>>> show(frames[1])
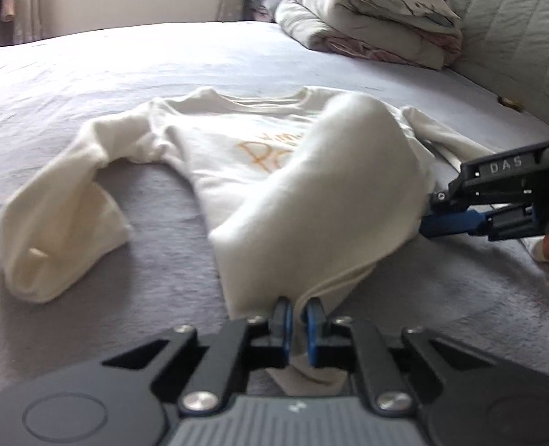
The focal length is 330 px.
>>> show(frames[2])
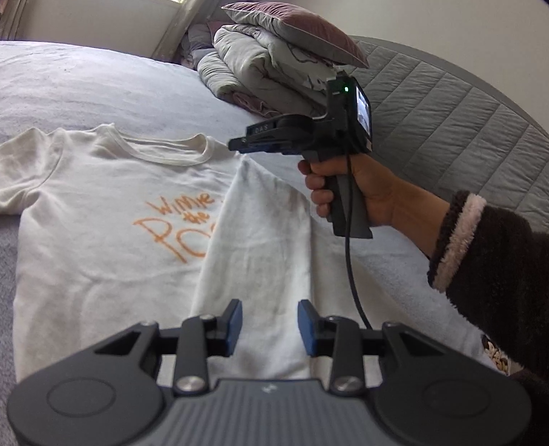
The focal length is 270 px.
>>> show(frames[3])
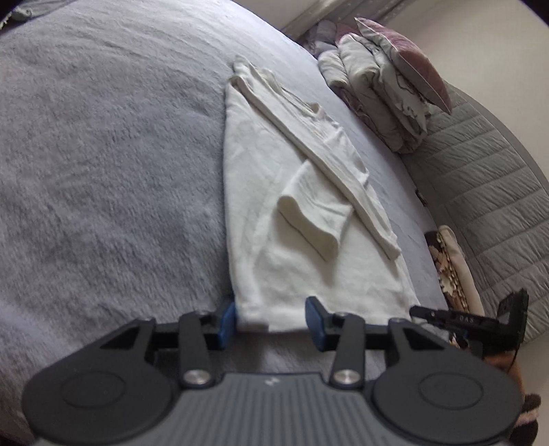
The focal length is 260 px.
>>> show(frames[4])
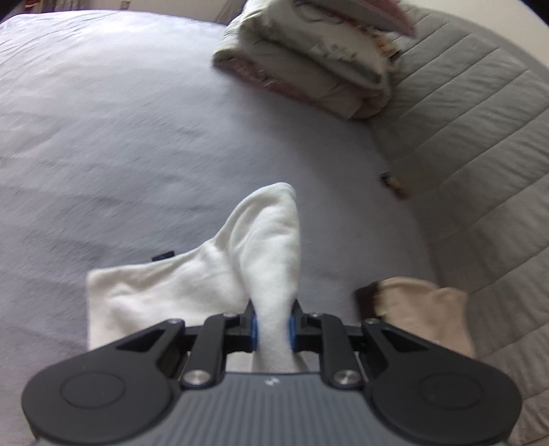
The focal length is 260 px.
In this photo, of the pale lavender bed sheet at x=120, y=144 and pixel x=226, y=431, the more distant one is the pale lavender bed sheet at x=120, y=144.
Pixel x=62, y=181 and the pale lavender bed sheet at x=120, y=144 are 0.110 m apart.
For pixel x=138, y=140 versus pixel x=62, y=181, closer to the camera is pixel x=62, y=181.
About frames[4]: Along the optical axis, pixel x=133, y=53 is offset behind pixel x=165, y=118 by 0.100 m.
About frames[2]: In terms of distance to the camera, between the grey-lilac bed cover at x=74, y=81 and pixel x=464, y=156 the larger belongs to pixel x=464, y=156.
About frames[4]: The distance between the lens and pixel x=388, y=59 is 0.730 m.
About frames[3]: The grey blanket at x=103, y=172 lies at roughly 0.133 m from the camera.
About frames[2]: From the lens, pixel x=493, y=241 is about 0.184 m away.
